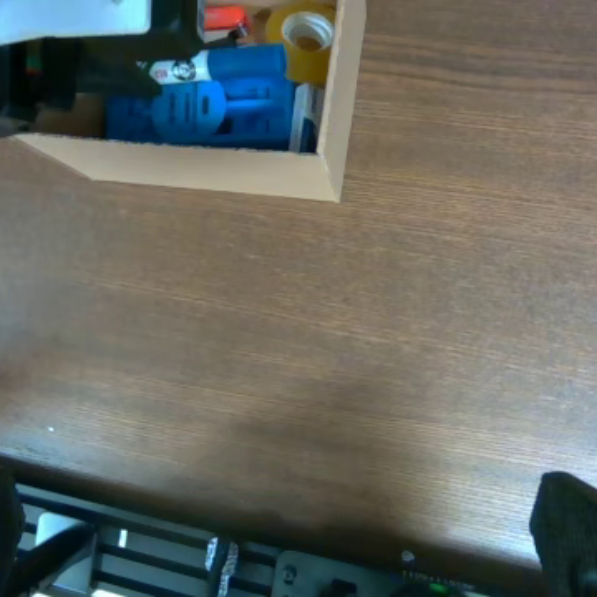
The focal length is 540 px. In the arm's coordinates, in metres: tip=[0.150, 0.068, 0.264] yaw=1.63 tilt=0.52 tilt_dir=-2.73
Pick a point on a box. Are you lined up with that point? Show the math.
Box: at (237, 171)
Spot straight below the gripper: (358, 370)
Gap right in the image ≈ -0.071 m
Gap up in the image ≈ 0.124 m
Image right, in the arm's axes = (cos(yaw), sin(yaw)) = (cos(1.63), sin(1.63)) = (-0.059, 0.998)
Image up, in the arm's axes = (-sin(yaw), cos(yaw)) = (-0.998, -0.059)
Move = gap right · image right + gap up · image up = -0.071 · (-0.059, 0.998) + 0.124 · (-0.998, -0.059) = (-0.120, -0.078) m
Goal = tip + move = (0.150, 0.068) + (-0.120, -0.078) = (0.030, -0.010) m
Length of the move = √((-0.120)² + (-0.078)²) = 0.143 m
Lined up (within 0.02 m)? 0.143 ≥ 0.02, so no
